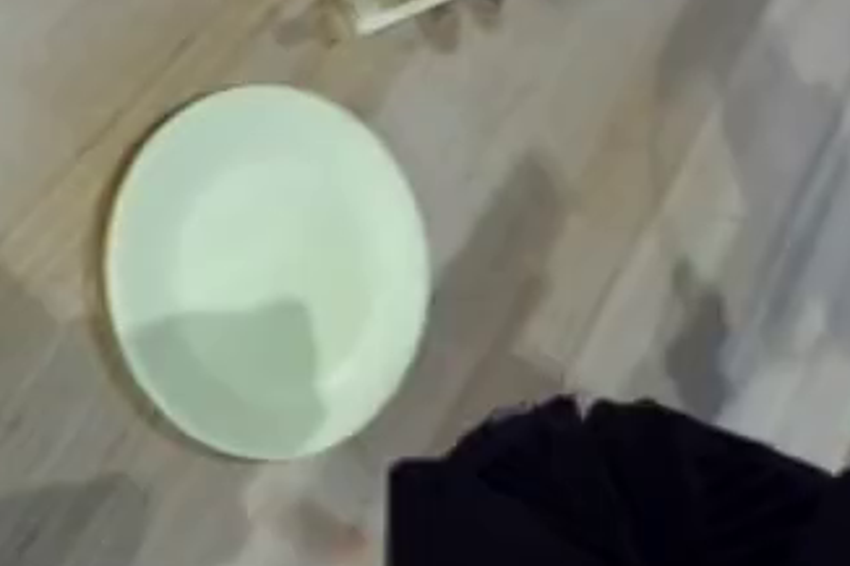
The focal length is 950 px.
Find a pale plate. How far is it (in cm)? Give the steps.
Location: (269, 267)
Edges: (265, 84), (265, 460)
Apparent span = 460 - 84 = 376 px
Actual span: about 11.5 cm
Distance from the camera = focal length * actual span / apparent span = 950 * 11.5 / 376 = 29.1 cm
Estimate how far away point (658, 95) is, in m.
0.41
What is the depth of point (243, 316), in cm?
29.1
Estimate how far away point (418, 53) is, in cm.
33.3
